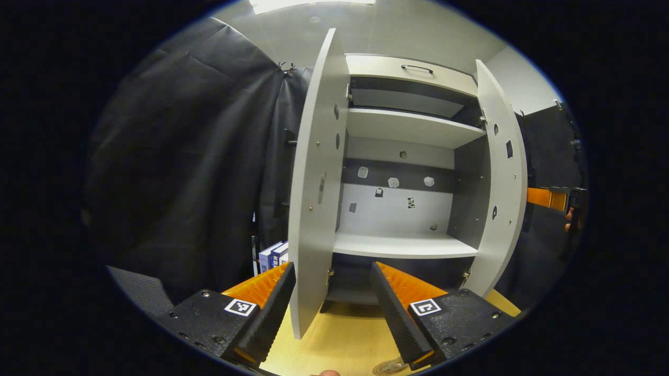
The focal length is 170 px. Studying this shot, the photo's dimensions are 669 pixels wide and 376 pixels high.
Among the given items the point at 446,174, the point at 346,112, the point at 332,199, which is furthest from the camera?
the point at 446,174

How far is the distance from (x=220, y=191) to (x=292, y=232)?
0.530 meters

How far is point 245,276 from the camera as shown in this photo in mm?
666

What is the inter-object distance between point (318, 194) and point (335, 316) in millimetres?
533

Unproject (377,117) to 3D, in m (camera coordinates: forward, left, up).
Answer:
(0.469, -0.131, 0.247)

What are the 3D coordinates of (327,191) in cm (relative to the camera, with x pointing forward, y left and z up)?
(30.7, 1.2, -0.7)

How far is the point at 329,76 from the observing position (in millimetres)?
238

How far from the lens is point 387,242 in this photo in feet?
1.667

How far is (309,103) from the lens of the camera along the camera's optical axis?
193mm

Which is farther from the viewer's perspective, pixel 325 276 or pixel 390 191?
pixel 390 191

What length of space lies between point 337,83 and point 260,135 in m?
0.588

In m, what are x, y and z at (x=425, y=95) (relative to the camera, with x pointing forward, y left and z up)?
(0.478, -0.343, 0.395)

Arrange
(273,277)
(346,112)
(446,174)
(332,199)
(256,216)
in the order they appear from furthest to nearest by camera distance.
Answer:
(256,216) > (446,174) > (346,112) > (332,199) > (273,277)

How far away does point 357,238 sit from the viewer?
20.92 inches

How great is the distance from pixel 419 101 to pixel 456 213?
1.764 ft

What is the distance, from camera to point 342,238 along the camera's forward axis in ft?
1.690

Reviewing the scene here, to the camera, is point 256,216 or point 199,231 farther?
point 256,216

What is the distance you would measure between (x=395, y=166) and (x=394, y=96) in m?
0.327

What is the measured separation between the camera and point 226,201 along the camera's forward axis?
0.580 m

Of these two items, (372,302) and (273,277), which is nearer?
(273,277)

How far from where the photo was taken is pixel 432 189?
0.624 meters

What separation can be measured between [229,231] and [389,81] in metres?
0.903

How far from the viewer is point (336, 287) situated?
18.54 inches
